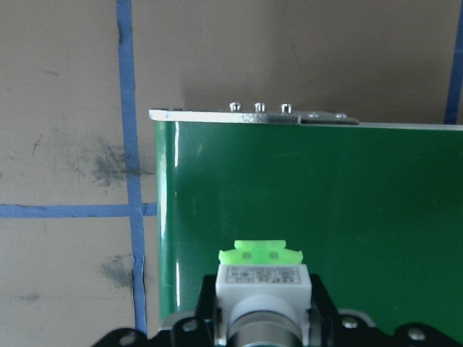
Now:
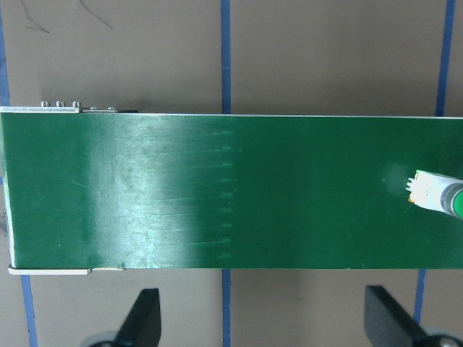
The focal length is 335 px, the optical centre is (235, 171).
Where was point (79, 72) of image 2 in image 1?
[245, 53]
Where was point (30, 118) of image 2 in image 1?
[219, 131]
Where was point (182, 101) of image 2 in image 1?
[390, 100]
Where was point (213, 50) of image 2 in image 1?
[445, 25]
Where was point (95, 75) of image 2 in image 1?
[267, 58]
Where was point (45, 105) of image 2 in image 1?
[236, 108]
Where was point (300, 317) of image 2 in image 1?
out of view
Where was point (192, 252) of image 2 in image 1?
hidden
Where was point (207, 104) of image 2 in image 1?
[426, 105]
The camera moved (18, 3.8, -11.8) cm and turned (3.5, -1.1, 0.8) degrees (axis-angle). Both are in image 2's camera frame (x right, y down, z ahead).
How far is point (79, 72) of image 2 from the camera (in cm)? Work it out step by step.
In image 1: (245, 53)
Lens distortion: small
Corrected for the turn = (245, 53) rotated by (-3.5, 1.1, -0.8) degrees = (250, 75)
Parallax in x = 250 - 79 = 171 px
Pixels from centre = 250 - 235 = 15 px
Depth = (focal length * move right - pixels from centre * move ahead) / parallax = (335 * 18 - 15 * (-11.8)) / 171 = (6030 - (-177)) / 171 = 6207 / 171 = 36.3 cm
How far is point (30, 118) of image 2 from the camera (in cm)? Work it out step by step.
In image 1: (219, 131)
Lens distortion: small
Corrected for the turn = (219, 131) rotated by (-3.5, 1.1, -0.8) degrees = (225, 152)
Parallax in x = 225 - 30 = 195 px
Pixels from centre = 225 - 235 = -10 px
Depth = (focal length * move right - pixels from centre * move ahead) / parallax = (335 * 18 - (-10) * (-11.8)) / 195 = (6030 - 118) / 195 = 5912 / 195 = 30.3 cm
